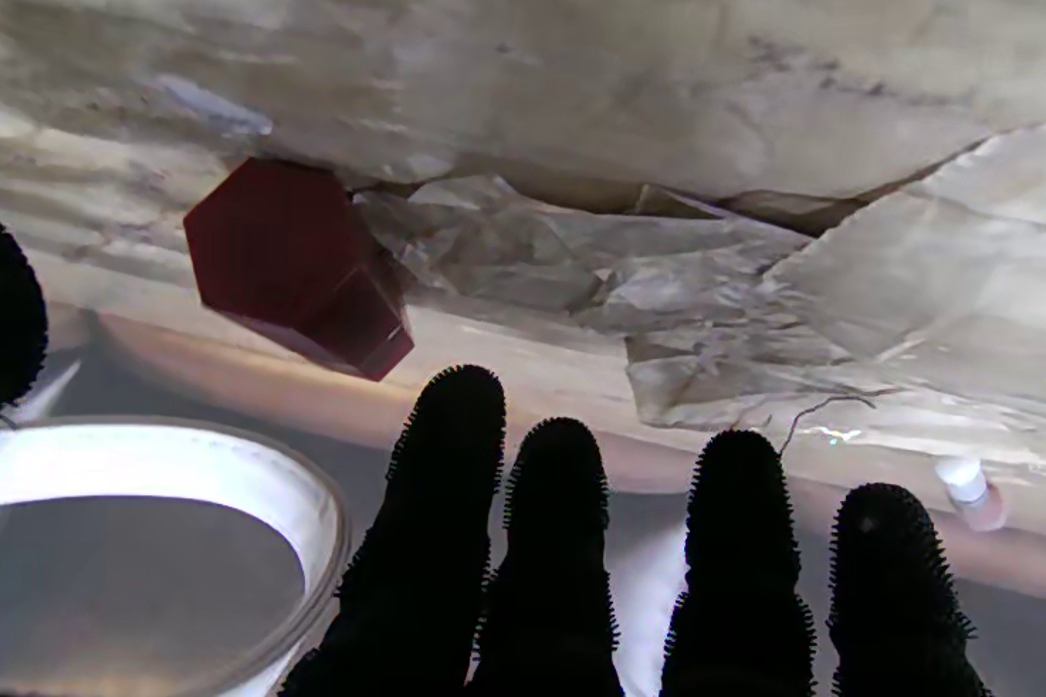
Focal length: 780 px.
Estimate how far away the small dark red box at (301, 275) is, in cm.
9.8
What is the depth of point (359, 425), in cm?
46.3
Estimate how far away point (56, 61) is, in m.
0.090
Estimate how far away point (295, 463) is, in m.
0.450
